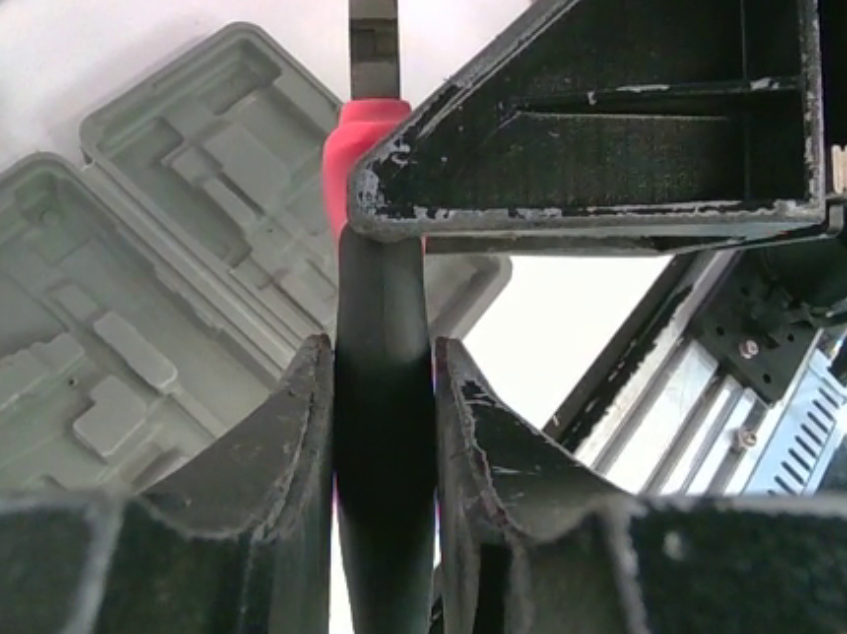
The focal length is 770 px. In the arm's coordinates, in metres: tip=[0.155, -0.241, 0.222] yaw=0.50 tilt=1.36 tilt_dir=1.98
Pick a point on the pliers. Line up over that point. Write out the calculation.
Pliers: pixel (383, 371)
Going straight down, the gripper lands at: (388, 358)
Offset right in the picture ≈ -0.006 m
Offset up in the picture ≈ -0.006 m
Picture right, in the arm's axes = (cos(yaw), sin(yaw)) = (cos(0.50), sin(0.50)) = (0.878, 0.479)
Picture up, in the arm's axes = (-sin(yaw), cos(yaw)) = (-0.479, 0.878)
Move = offset right × picture right + offset up × picture up = -0.006 × (0.878, 0.479) + (-0.006) × (-0.479, 0.878) = (-0.002, -0.008) m
Target = tip + move = (0.155, -0.241) + (-0.002, -0.008) = (0.153, -0.249) m
Length of the move = √((-0.002)² + (-0.008)²) = 0.008 m
Lined up before the move (within 0.02 m)? 0.008 < 0.02, so yes
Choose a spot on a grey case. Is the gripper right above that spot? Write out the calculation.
Grey case: pixel (67, 331)
Going straight down, the gripper lands at: (388, 358)
Offset right in the picture ≈ -0.072 m
Offset up in the picture ≈ 0.072 m
Picture right, in the arm's axes = (cos(yaw), sin(yaw)) = (cos(0.50), sin(0.50)) = (0.878, 0.479)
Picture up, in the arm's axes = (-sin(yaw), cos(yaw)) = (-0.479, 0.878)
Move = offset right × picture right + offset up × picture up = -0.072 × (0.878, 0.479) + 0.072 × (-0.479, 0.878) = (-0.098, 0.029) m
Target = tip + move = (0.155, -0.241) + (-0.098, 0.029) = (0.057, -0.212) m
Length of the move = √((-0.098)² + 0.029²) = 0.102 m
Lined up (within 0.02 m)? 0.102 ≥ 0.02, so no
